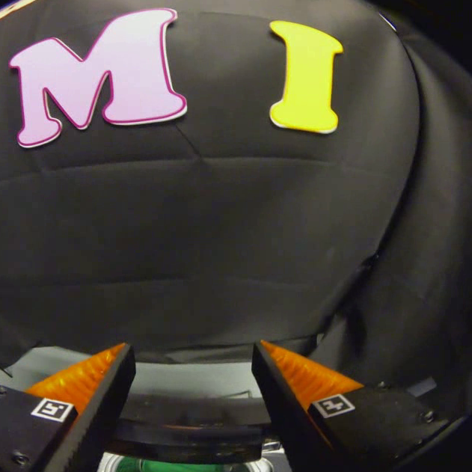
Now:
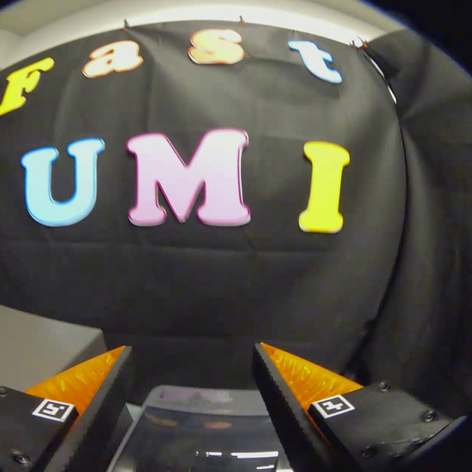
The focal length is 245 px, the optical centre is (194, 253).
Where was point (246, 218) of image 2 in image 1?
[181, 111]
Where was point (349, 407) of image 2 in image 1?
on the gripper
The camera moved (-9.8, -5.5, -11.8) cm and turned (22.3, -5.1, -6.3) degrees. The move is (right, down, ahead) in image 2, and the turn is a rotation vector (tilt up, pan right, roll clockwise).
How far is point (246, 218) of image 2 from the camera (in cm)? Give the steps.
Same point in image 1: (181, 111)
Lens distortion: too large to triangulate
Depth by eye: about 67.4 cm
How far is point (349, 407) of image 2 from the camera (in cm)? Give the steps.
Same point in image 1: it moves with the camera, so can't triangulate
Depth by eye: about 5.8 cm
